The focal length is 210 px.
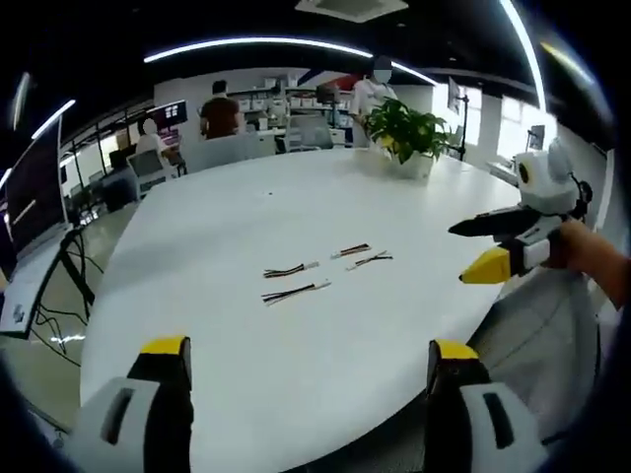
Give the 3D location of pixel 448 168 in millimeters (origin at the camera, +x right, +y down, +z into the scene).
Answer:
(842, -476, 1040)

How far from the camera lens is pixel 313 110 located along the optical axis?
519.5 cm

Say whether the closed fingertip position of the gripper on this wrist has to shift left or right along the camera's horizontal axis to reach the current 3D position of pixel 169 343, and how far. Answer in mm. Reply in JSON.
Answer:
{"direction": "left", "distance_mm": 71}

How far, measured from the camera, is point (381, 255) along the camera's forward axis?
0.36m

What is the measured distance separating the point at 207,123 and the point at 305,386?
2.60m

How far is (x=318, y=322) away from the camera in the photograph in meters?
0.25

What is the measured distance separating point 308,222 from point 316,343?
288 mm

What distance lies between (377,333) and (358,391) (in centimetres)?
8.1

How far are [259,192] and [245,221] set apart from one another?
18.3 centimetres

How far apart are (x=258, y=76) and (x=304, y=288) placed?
246.92 inches

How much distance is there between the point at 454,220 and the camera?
1.582ft

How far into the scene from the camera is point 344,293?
295 millimetres

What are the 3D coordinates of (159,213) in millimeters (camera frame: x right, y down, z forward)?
(-512, -105, 545)

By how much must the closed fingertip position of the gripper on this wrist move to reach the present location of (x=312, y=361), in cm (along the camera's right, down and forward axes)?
(0.1, 8.1, 8.5)

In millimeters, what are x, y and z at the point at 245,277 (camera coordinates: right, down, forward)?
(-109, 52, 320)

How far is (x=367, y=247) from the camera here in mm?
383

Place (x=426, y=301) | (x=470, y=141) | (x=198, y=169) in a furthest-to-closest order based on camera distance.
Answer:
(x=470, y=141), (x=198, y=169), (x=426, y=301)

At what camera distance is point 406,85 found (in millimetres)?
4716

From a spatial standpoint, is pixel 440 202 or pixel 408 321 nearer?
pixel 408 321

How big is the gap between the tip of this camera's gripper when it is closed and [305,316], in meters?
0.14

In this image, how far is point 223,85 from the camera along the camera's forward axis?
1813 millimetres

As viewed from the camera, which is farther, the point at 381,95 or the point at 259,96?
the point at 259,96

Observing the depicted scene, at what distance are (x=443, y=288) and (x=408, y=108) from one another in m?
0.77

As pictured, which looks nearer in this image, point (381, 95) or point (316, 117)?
point (381, 95)

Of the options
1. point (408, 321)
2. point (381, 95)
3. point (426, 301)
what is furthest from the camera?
point (381, 95)

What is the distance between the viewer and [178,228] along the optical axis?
45.7 cm

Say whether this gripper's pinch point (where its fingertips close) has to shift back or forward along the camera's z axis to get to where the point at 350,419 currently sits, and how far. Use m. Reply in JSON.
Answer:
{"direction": "forward", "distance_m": 0.026}
